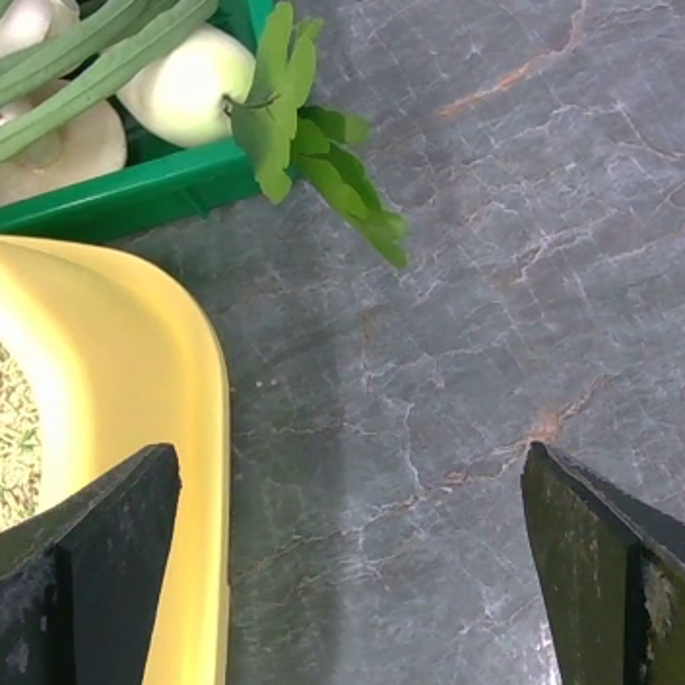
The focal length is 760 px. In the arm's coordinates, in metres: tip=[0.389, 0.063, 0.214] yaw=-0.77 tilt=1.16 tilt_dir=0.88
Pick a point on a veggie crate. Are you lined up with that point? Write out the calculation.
Veggie crate: at (169, 185)
Spot straight below the gripper: (425, 531)
Offset right in the image ≈ -0.103 m
Offset up in the image ≈ 0.147 m
Image right, in the arm's axes = (cos(yaw), sin(yaw)) = (cos(-0.77), sin(-0.77)) = (0.718, -0.696)
Image up, in the arm's axes = (-sin(yaw), cos(yaw)) = (0.696, 0.718)
Move = offset right × image right + offset up × image up = -0.103 × (0.718, -0.696) + 0.147 × (0.696, 0.718) = (0.028, 0.177) m
Target = tip + move = (0.389, 0.063) + (0.028, 0.177) = (0.417, 0.240) m
Distance to move = √(0.028² + 0.177²) = 0.179 m
Lined up (within 0.02 m)? 0.179 ≥ 0.02, so no
